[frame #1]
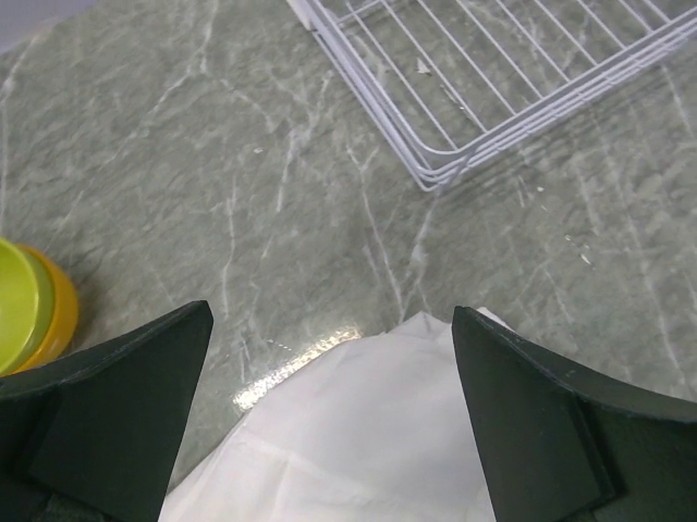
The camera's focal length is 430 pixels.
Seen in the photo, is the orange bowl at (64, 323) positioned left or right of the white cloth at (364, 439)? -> left
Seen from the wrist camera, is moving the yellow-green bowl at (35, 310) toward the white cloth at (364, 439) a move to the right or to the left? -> right
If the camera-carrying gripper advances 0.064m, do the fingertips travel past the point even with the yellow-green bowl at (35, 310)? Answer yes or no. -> no
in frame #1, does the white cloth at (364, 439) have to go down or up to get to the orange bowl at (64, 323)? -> up
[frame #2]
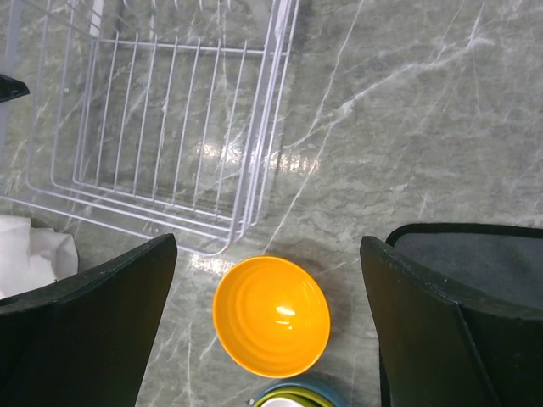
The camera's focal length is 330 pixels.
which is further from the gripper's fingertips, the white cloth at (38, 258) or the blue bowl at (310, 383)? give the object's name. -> the white cloth
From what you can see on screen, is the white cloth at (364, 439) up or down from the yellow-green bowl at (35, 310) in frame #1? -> down
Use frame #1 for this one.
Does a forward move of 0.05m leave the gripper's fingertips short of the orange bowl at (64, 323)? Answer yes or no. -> yes
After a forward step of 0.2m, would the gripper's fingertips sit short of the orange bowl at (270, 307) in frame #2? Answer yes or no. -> no
